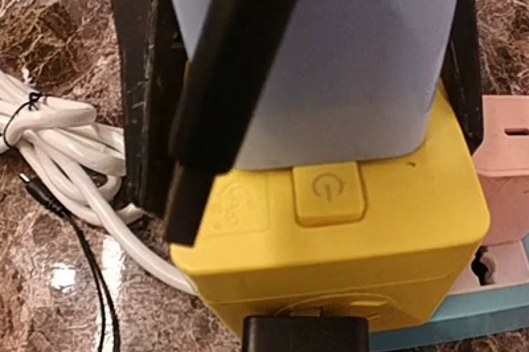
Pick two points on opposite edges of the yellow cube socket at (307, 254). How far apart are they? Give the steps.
Actual size ≈ 5.7 cm
Edges: (201, 295), (480, 188)
Size in the image = √((480 - 201)² + (295 - 188)²) = 299 px
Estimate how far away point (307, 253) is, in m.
0.077
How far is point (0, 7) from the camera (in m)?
0.301
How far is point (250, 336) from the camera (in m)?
0.087
